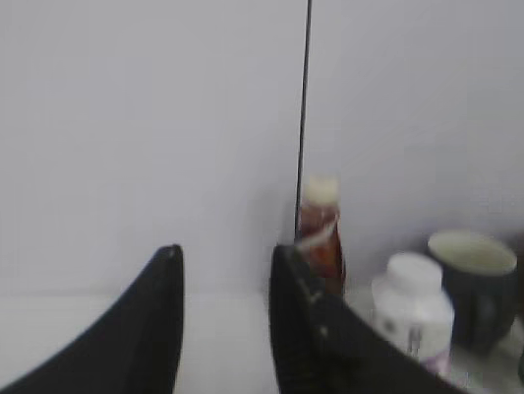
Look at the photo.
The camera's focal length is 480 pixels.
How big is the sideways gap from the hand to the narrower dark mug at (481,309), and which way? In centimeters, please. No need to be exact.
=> 23 centimetres to the right.
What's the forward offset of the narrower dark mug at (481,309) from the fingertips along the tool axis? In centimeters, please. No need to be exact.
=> ~25 centimetres.
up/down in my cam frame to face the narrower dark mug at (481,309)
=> Down.
